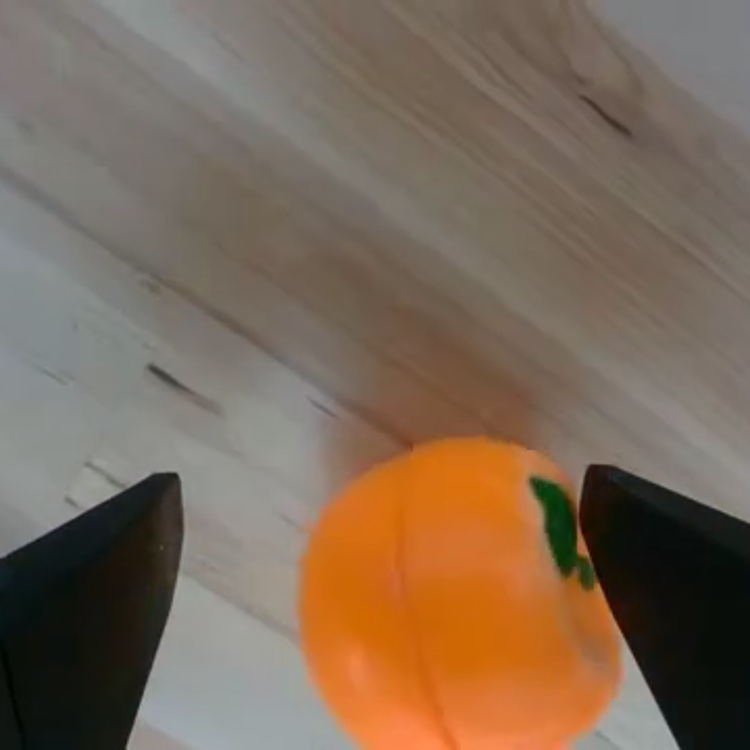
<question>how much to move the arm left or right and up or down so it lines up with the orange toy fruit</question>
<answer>1.1 centimeters to the right, then 1.2 centimeters down.</answer>
